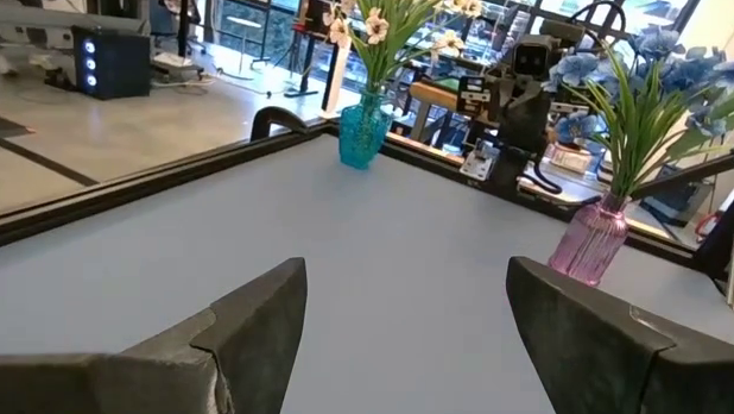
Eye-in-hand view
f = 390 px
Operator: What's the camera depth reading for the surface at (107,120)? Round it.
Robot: 2.7 metres
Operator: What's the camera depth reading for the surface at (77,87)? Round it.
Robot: 3.1 metres
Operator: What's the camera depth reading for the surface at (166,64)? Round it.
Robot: 3.9 metres
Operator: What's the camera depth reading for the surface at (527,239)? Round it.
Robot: 0.6 metres
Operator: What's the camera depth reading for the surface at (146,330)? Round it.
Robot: 0.3 metres
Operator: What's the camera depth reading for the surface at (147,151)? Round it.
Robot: 2.4 metres
